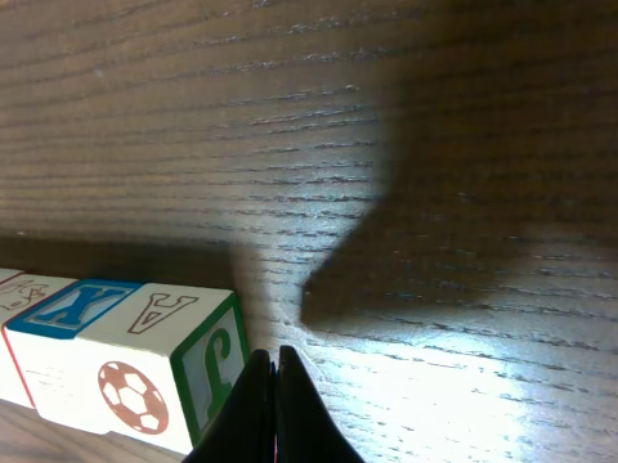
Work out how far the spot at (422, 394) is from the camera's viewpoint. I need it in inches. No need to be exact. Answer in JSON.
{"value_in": 4}

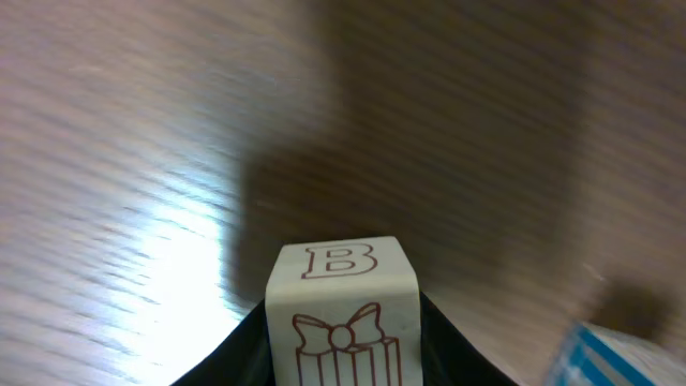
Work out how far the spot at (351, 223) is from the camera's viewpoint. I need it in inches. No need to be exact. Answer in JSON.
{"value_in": 4}

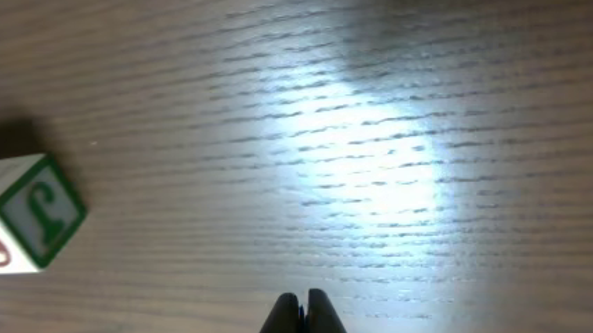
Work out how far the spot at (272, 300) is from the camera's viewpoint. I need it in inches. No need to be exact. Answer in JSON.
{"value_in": 7}

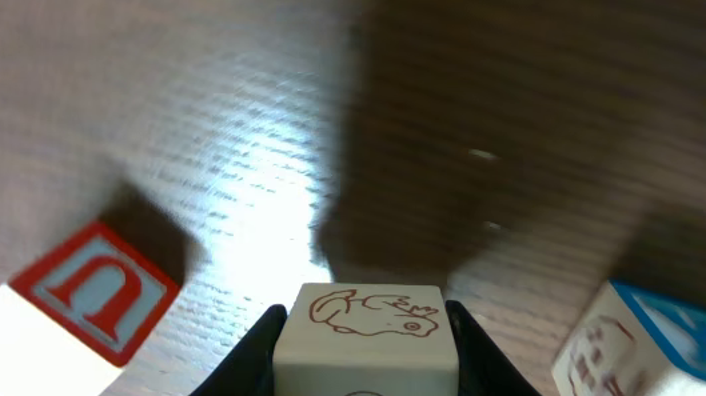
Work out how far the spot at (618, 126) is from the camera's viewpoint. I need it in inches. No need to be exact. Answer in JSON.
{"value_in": 4}

